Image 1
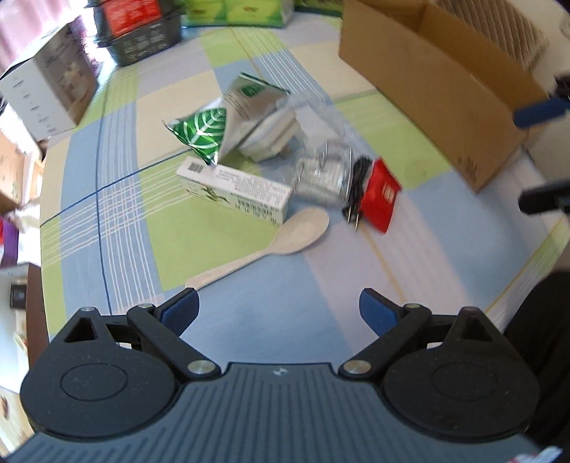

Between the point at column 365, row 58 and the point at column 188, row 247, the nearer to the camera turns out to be the point at column 188, row 247.
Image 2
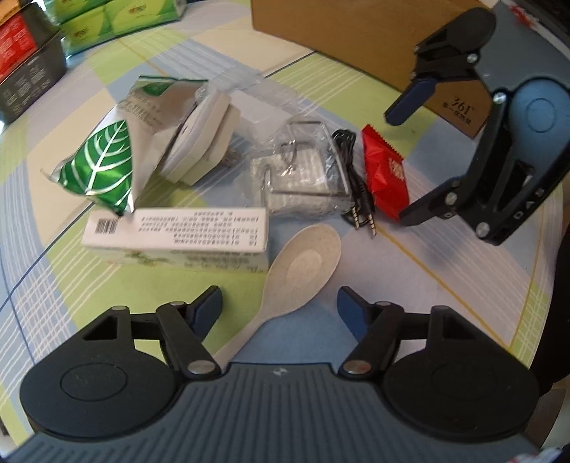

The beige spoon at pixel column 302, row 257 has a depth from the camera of 16.5 cm.
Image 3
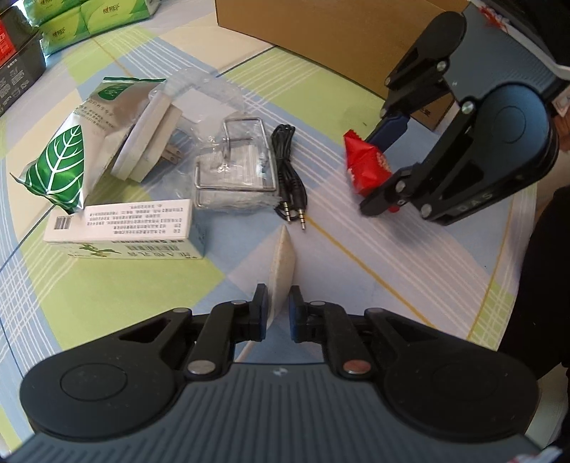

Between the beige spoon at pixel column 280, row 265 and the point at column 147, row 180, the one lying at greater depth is the point at column 147, row 180.
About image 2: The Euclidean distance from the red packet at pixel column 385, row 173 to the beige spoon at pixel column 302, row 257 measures 8.0 cm.
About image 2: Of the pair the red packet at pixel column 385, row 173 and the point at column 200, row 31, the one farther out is the point at column 200, row 31.
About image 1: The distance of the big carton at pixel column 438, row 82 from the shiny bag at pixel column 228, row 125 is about 26.2 cm.
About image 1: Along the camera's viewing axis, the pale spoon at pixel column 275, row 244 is 26.8 cm out.
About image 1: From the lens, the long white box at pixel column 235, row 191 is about 25.3 cm away.
